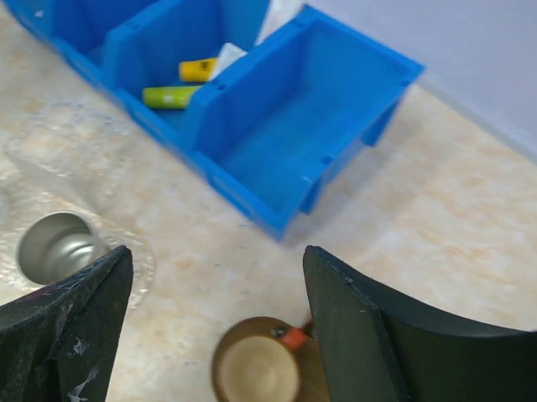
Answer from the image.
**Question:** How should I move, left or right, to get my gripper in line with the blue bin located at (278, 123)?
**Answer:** Right.

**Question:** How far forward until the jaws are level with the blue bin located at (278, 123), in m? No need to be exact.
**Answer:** 0.33 meters.

